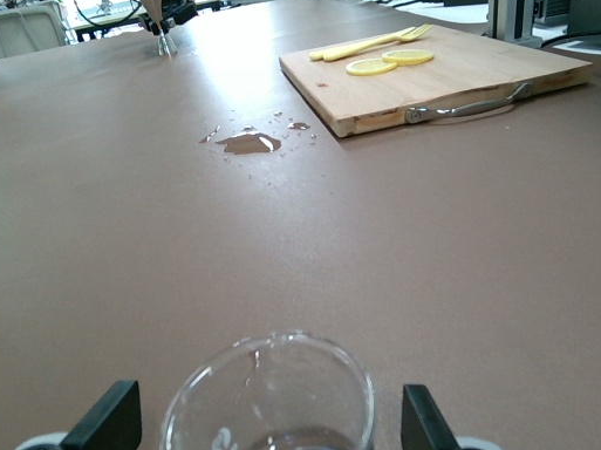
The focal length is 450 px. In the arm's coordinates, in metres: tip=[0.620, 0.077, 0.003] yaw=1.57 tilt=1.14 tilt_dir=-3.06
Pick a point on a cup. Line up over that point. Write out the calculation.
Cup: pixel (267, 428)
Spot straight below the gripper: (279, 406)
Error right in the image ≈ -0.005 m
Error up in the image ≈ -0.007 m
Image right, in the arm's axes = (cos(yaw), sin(yaw)) = (cos(1.57), sin(1.57)) = (0.001, 1.000)
Image up, in the arm's axes = (-sin(yaw), cos(yaw)) = (-1.000, 0.001)
Move = error right × image right + error up × image up = -0.005 × (0.001, 1.000) + (-0.007) × (-1.000, 0.001) = (0.007, -0.005) m
New position = tip + move = (0.620, 0.077) + (0.007, -0.005) = (0.627, 0.072) m
Distance to move = √(0.007² + (-0.005)²) = 0.009 m
Already lined up (within 0.02 m)? 0.009 < 0.02, so yes
